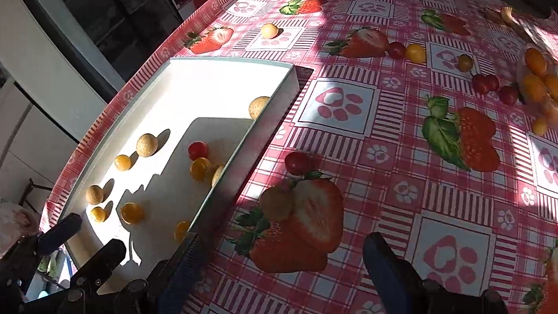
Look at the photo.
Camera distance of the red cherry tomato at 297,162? 18.7 centimeters
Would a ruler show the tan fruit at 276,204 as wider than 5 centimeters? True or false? False
